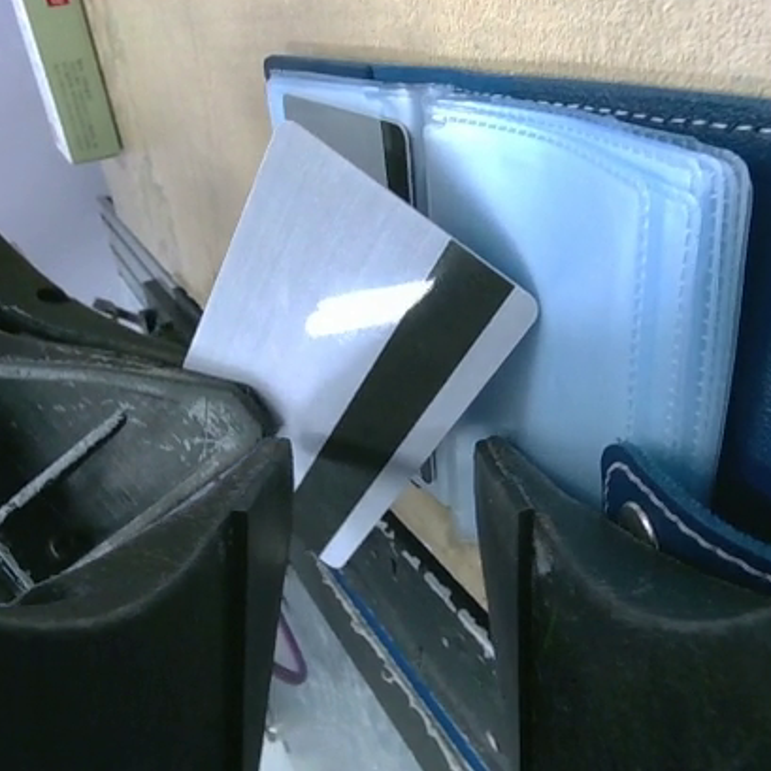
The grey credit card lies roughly 6 centimetres from the fingertips.
